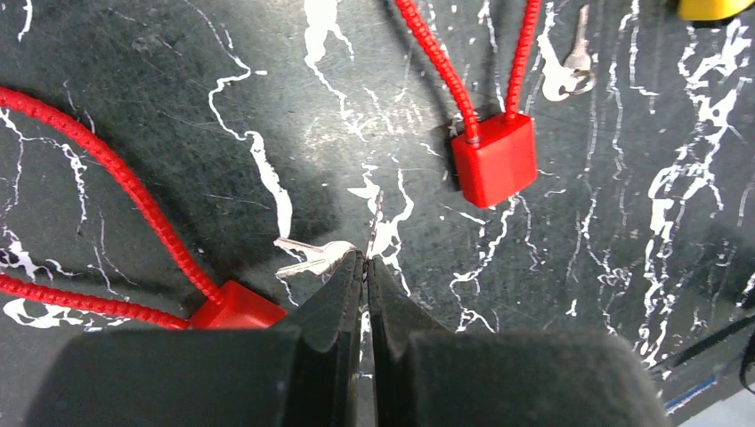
Operator: Is the small silver key at (578, 61) neither right of the centre nor in the exact middle of the photo? Answer in JSON.
Robot: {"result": "no"}
Operator: If the small silver key at (578, 61) had to be moved to sit on the centre marker, should it go left or right? Answer in JSON.
Robot: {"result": "left"}
Operator: If you pan a magnifier downward starting at the photo's top edge, which of the red block at (496, 164) or the small silver key at (578, 61) does it pass over first? Answer in JSON.
Robot: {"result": "the small silver key"}
